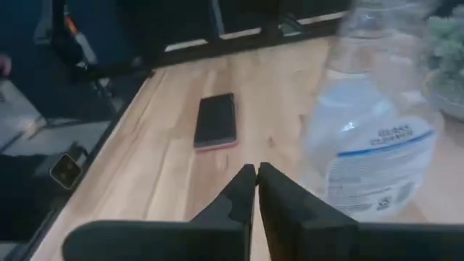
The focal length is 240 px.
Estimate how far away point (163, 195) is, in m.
0.320
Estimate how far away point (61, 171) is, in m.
0.349
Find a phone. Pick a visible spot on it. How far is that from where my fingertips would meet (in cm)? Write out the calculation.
Where the fingertips would meet: at (256, 172), depth ≈ 10.9 cm
Phone: at (216, 124), depth ≈ 41.0 cm
Ahead = object depth - fingertip depth = 41.0 - 10.9 = 30.1 cm
Right of the fingertips ≈ -4.1 cm
Down from the fingertips ≈ -3.2 cm
Distance = √(ahead² + right² + down²) = √(30.1² + (-4.1)² + (-3.2)²) = 30.5 cm
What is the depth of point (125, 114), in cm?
52.0
